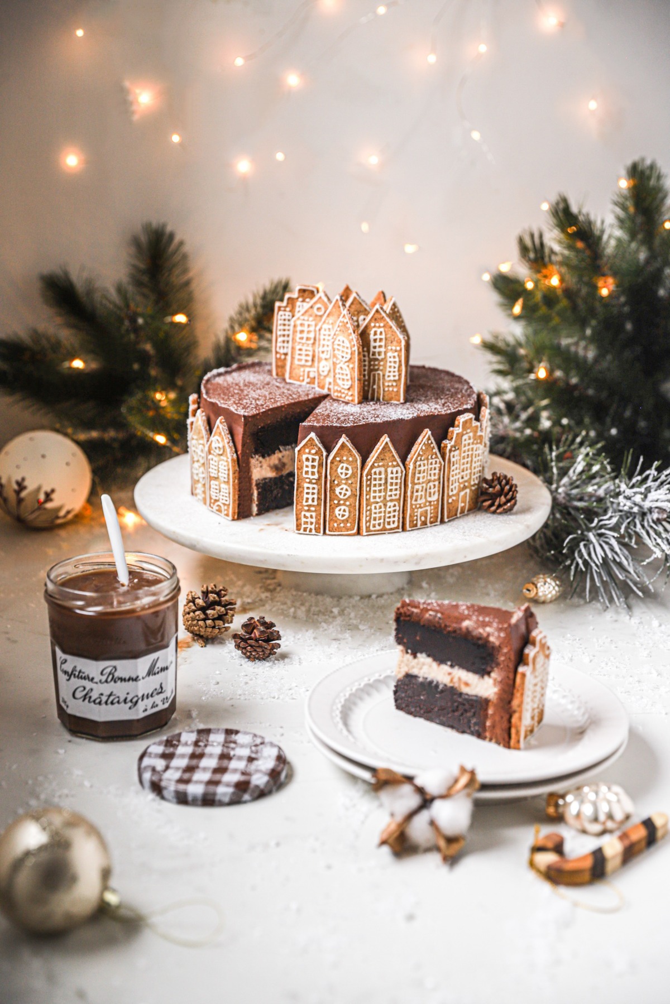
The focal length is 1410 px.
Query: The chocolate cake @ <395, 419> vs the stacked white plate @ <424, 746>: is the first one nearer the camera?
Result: no
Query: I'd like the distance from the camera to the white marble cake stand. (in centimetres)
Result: 96
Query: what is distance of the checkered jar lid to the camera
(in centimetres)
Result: 79
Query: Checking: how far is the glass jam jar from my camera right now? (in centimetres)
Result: 80
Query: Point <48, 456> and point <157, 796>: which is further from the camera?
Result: point <48, 456>
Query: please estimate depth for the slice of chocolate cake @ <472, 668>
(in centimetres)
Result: 79
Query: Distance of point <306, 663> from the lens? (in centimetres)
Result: 95
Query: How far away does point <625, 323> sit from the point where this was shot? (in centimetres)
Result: 123
